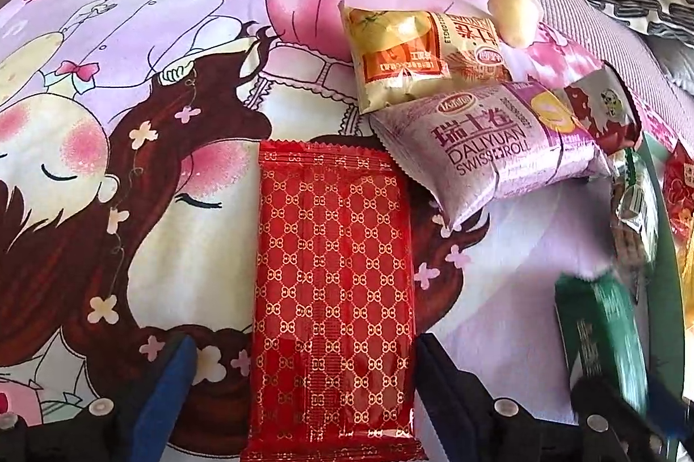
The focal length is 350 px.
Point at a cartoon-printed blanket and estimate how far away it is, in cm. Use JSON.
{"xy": [36, 198], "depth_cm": 12.0}
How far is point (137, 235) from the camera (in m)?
0.124
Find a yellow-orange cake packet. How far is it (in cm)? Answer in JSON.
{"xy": [421, 56], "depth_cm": 13.4}
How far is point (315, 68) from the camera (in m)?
0.156
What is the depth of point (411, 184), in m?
0.139
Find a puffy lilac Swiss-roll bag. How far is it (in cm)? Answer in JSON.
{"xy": [501, 147], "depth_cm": 10.9}
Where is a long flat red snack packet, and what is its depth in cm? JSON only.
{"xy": [335, 305], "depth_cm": 11.5}
